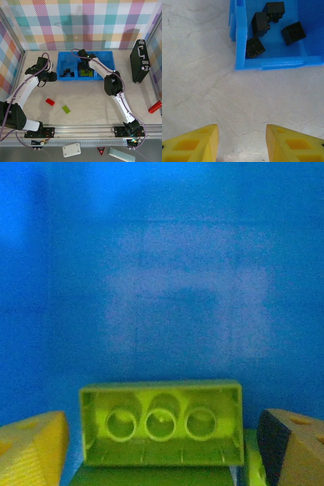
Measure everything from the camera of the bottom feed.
fingertip-to-lime brick @ 161,422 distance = 2 cm.
